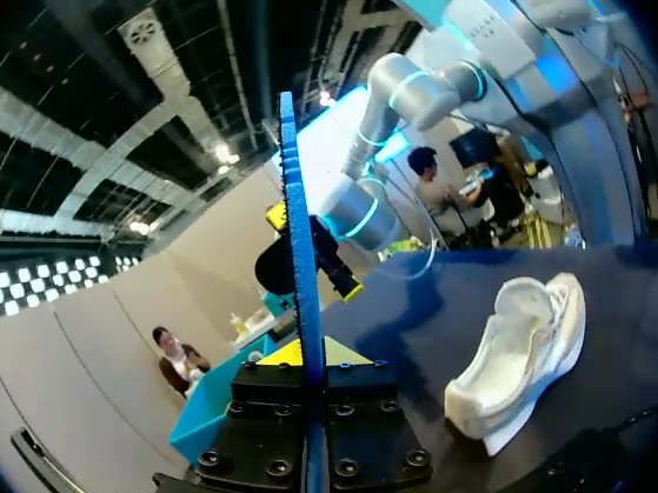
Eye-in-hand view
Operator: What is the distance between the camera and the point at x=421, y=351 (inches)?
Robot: 17.9 in
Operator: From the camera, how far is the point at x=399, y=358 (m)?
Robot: 0.480 m
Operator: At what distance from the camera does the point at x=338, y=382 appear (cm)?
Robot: 7.1 cm
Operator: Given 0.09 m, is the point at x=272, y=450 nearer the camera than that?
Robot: yes
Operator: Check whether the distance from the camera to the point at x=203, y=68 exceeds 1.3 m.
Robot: yes
